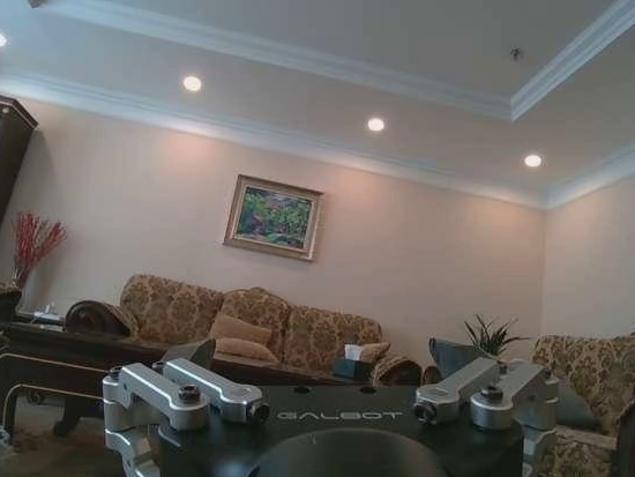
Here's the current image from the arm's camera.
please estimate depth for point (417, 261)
4.09 m.
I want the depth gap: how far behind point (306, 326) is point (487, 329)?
0.58 m.
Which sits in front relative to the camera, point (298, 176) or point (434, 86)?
Point (434, 86).
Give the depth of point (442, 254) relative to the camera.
4.15 m.
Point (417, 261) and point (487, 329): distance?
0.87 m.
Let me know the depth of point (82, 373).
1.52 m.
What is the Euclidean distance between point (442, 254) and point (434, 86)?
1.53 m.
